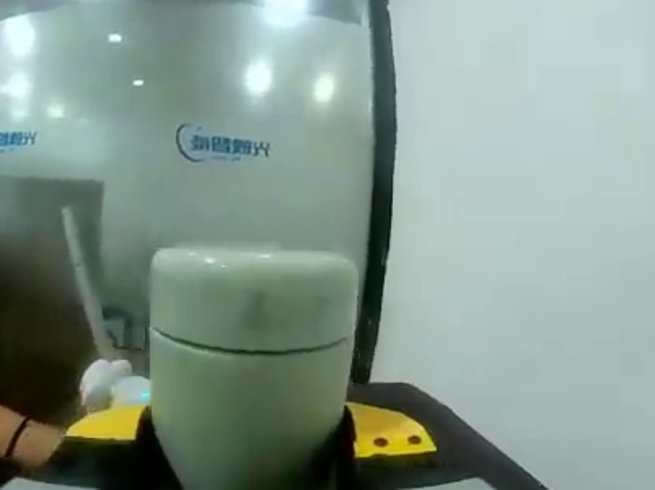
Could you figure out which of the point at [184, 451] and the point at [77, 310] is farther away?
point at [77, 310]
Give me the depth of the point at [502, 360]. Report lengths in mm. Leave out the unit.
518
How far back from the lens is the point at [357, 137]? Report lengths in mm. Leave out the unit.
946
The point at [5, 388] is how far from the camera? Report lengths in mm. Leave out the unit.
654
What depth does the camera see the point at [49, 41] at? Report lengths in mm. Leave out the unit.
628
